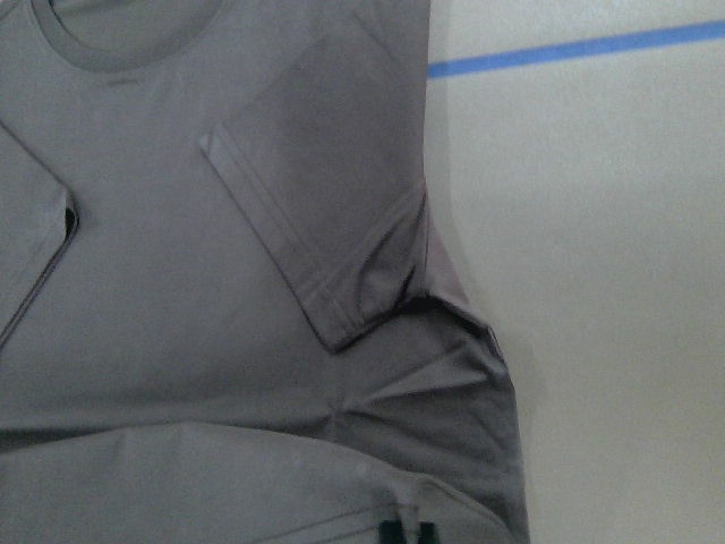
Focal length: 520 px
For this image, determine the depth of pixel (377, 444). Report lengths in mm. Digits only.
306
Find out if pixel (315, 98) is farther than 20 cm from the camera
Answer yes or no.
Yes
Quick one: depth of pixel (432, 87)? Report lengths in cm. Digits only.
32.4
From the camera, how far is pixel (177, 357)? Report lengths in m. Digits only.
0.347
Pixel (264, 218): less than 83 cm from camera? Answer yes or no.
Yes
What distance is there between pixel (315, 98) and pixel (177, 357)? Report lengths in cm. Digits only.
19.3
